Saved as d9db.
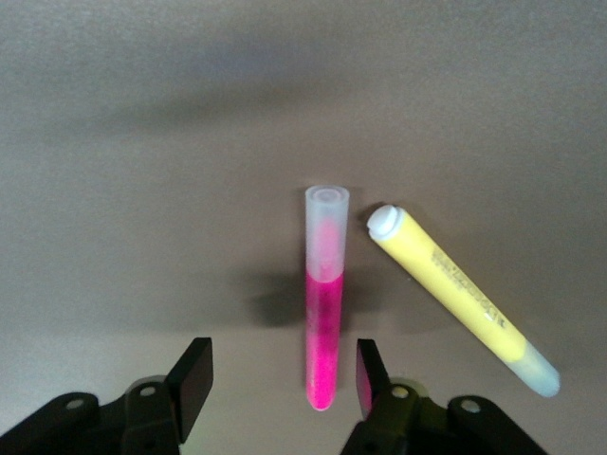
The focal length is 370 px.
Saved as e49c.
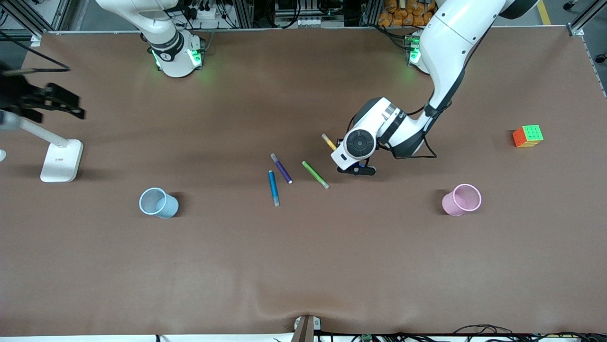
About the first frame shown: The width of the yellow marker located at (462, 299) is 15 millimeters.
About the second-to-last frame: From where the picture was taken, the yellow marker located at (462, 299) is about 148 millimeters away.
